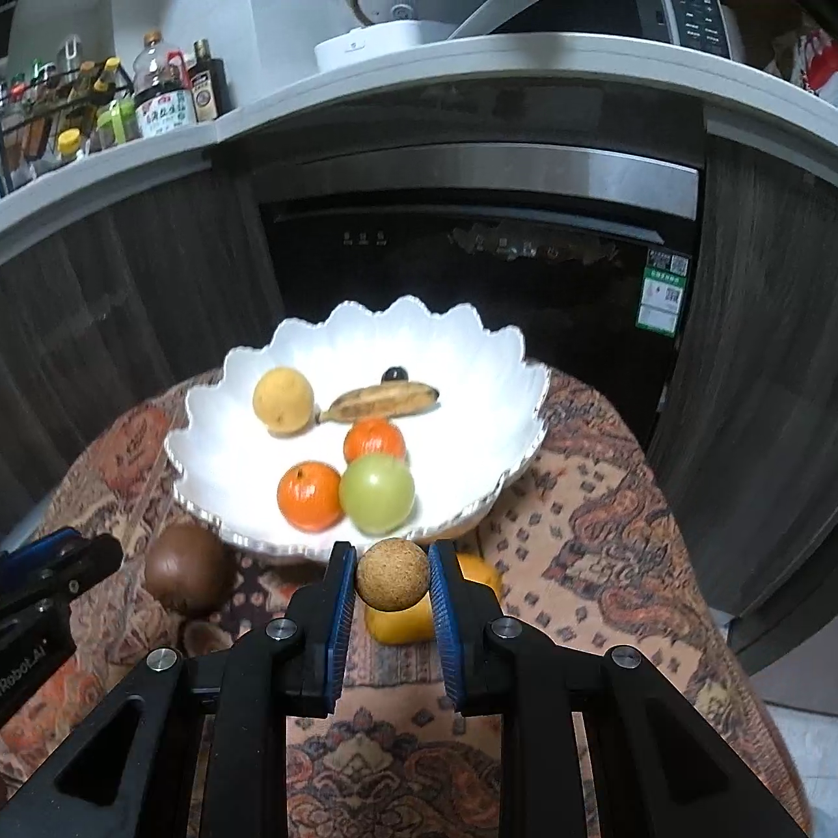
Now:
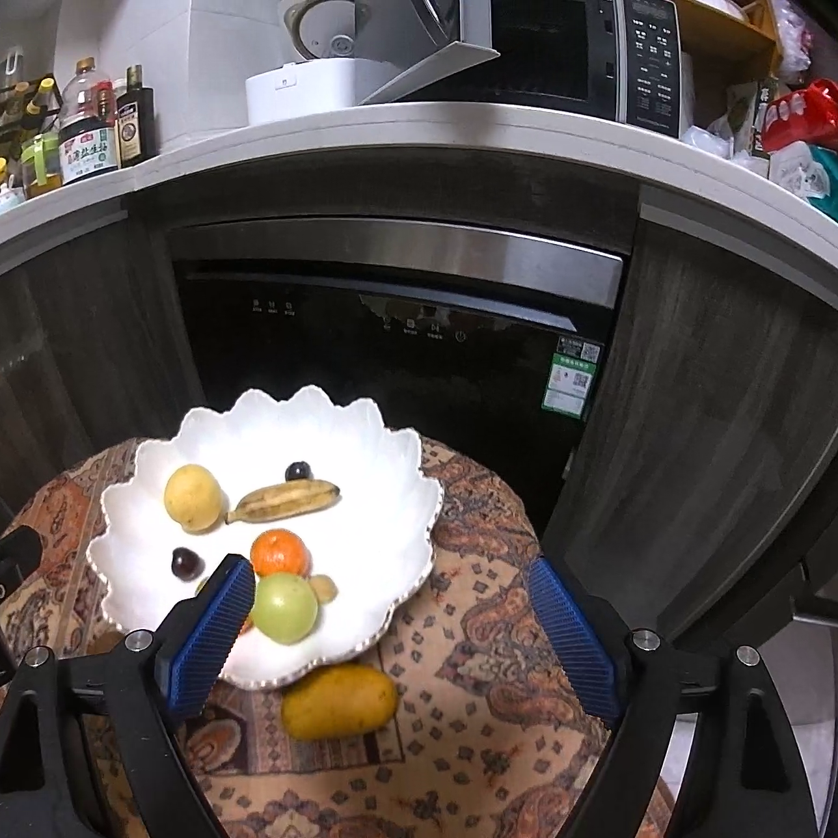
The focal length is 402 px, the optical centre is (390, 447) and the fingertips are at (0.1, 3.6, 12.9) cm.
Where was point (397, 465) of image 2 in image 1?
[498, 363]
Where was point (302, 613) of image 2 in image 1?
[399, 495]
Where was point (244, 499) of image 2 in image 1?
[338, 398]
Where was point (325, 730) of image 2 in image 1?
[414, 632]
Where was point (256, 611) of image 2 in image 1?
[348, 494]
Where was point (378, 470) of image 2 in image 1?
[478, 370]
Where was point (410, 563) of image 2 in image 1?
[516, 442]
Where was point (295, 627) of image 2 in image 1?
[391, 512]
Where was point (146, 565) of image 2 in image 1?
[228, 461]
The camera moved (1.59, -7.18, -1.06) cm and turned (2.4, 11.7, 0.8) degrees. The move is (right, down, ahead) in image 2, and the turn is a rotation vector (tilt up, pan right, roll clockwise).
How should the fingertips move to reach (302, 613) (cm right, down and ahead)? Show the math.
In image 1: (399, 495)
Lens distortion: too large to triangulate
Estimated depth ≈ 24.4 cm
Right of the camera ≈ -5.8 cm
Down from the camera ≈ 11.0 cm
Offset = (right, down, depth) - fingertips = (-5.8, 11.0, 24.4) - (0.1, 3.6, 12.9) = (-5.9, 7.4, 11.5) cm
Would closing now pinch that exact spot? no
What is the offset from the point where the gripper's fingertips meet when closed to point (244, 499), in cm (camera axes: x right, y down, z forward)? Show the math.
In image 1: (338, 398)
Lens distortion: small
Without the rotation = (338, 398) rotated by (-2.4, -11.7, -0.8) degrees = (251, 414)
Parallax in y = 414 - 499 = -85 px
Pixels from centre = 414 - 447 = -33 px
Depth = (focal length × move down - pixels from centre × move ahead) / parallax = (402 × (-7.18) - (-33) × (-1.06)) / (-85) = (-2886.36 - 34.98) / (-85) = -2921.34 / (-85) = 34.4 cm
Right of the camera ≈ -13.2 cm
Down from the camera ≈ 4.7 cm
Offset = (right, down, depth) - fingertips = (-13.2, 4.7, 34.4) - (0.1, 3.6, 12.9) = (-13.3, 1.1, 21.5) cm
Would closing now pinch that exact spot? no
